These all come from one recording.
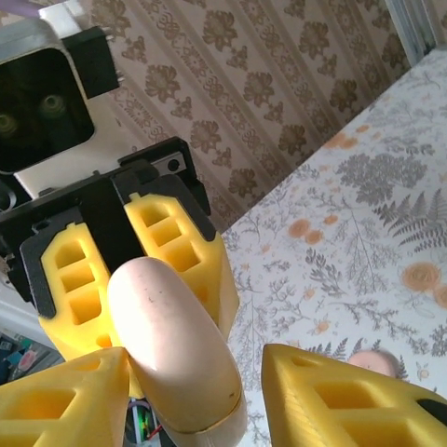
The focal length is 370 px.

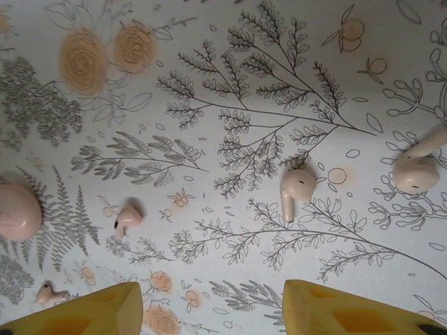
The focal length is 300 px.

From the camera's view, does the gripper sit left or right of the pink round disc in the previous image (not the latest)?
left
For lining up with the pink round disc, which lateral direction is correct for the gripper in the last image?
left
